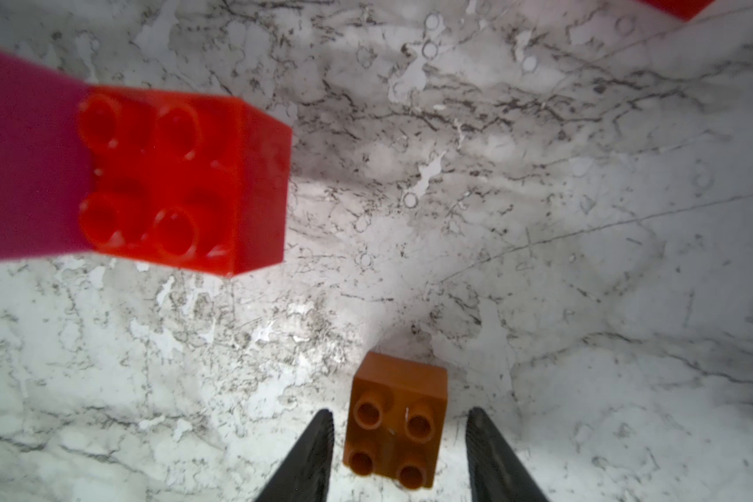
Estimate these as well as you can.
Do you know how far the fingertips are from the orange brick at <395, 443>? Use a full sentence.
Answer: The gap from the gripper tips to the orange brick at <395, 443> is around 0.2 inches.
